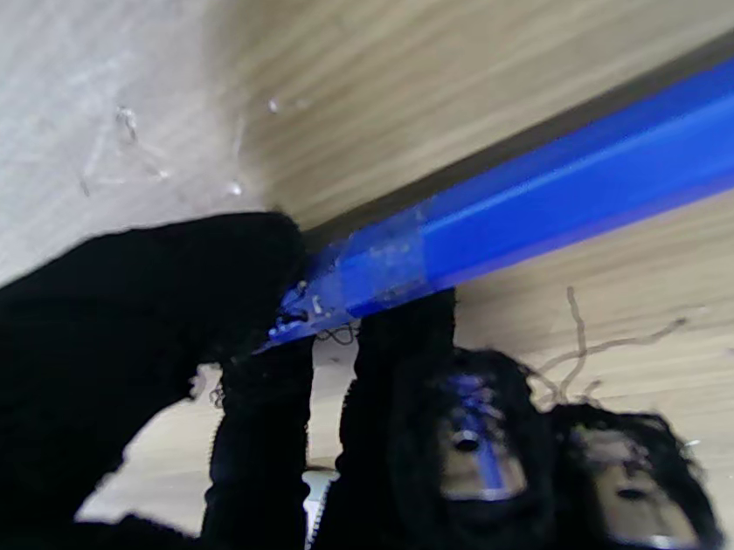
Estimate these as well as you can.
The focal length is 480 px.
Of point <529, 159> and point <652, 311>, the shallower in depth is point <529, 159>.
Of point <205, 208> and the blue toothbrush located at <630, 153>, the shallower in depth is the blue toothbrush located at <630, 153>.
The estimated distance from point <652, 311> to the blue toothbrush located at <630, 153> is four centimetres.
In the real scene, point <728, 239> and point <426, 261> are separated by five centimetres, point to point.
